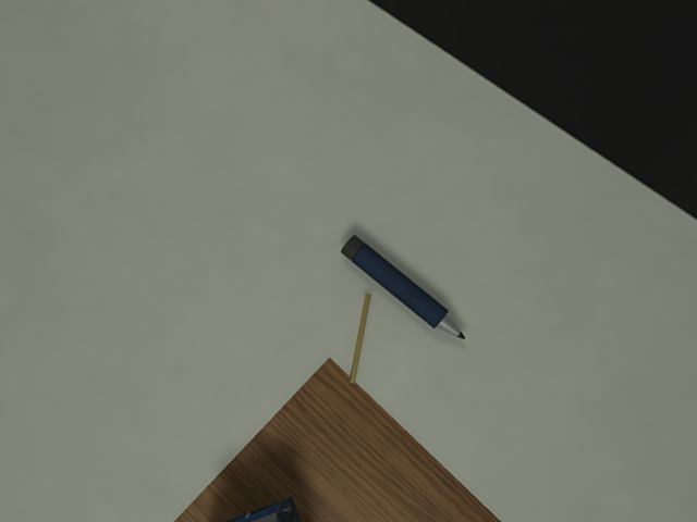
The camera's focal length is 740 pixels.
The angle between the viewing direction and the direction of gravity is 5 deg.
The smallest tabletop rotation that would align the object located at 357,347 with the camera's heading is 7 deg.
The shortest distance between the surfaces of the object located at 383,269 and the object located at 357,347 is 1 cm.
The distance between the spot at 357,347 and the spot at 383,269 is 7 cm.
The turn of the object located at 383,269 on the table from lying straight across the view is 39 deg.
